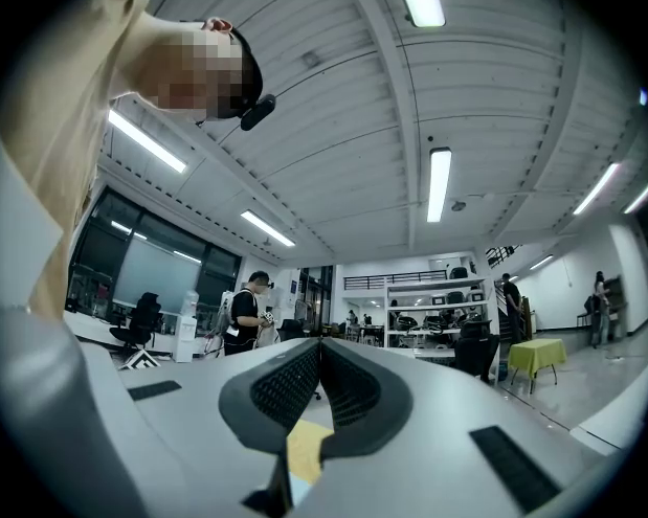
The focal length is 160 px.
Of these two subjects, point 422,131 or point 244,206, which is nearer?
point 422,131

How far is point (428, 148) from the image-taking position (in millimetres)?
1345

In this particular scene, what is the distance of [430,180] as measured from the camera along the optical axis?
4.575 feet

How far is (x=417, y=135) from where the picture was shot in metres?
1.248

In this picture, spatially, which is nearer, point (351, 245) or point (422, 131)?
point (422, 131)

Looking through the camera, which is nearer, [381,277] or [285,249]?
[285,249]

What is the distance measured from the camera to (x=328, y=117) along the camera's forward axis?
1.229m

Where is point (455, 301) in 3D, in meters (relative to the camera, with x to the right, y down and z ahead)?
(2.310, 0.748, 2.251)

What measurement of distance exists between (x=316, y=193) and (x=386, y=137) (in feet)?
3.911

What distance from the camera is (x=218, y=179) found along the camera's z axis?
1.973 meters

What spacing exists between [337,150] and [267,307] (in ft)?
12.122

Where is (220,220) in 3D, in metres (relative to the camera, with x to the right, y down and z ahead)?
(-2.233, -0.840, 3.015)

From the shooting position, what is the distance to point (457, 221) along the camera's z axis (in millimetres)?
2369

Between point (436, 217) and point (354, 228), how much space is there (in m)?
1.481

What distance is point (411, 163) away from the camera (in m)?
1.403

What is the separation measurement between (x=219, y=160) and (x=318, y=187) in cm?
133.1

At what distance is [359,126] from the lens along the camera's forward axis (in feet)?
4.196

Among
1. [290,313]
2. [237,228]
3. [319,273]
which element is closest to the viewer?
[237,228]

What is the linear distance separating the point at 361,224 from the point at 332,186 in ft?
3.382

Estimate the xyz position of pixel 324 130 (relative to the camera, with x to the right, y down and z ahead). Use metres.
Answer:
(0.000, -1.313, 1.356)

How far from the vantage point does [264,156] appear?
1660mm

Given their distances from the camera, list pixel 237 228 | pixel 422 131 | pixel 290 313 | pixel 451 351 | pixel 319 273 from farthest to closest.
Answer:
1. pixel 319 273
2. pixel 290 313
3. pixel 237 228
4. pixel 451 351
5. pixel 422 131

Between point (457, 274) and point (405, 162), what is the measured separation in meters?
2.179
